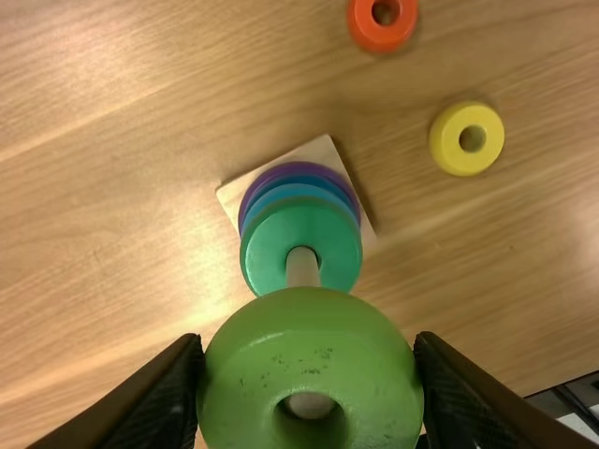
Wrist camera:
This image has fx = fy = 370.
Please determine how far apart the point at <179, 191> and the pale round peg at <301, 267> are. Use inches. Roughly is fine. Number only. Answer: 6
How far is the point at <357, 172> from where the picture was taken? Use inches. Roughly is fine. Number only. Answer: 10
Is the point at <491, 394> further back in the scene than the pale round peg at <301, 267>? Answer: No
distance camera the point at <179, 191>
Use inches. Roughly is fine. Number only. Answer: 10
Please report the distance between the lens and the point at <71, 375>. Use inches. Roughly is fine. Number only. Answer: 11
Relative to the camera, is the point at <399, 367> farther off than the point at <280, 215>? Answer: No
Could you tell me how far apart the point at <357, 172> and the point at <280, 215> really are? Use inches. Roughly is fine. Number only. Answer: 4
